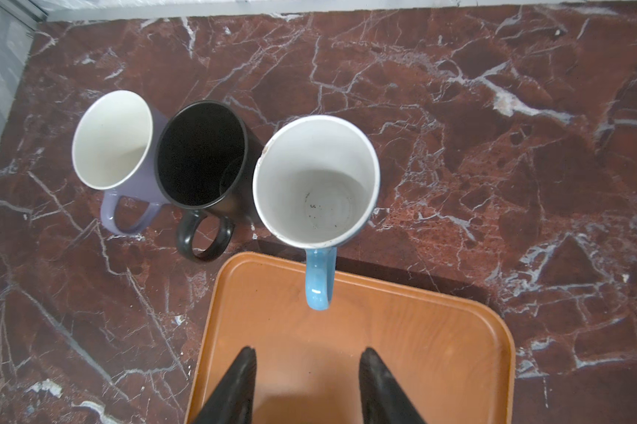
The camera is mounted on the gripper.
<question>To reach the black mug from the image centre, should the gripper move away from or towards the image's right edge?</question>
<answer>away from</answer>
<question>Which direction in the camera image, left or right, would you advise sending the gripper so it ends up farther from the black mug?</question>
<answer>right</answer>
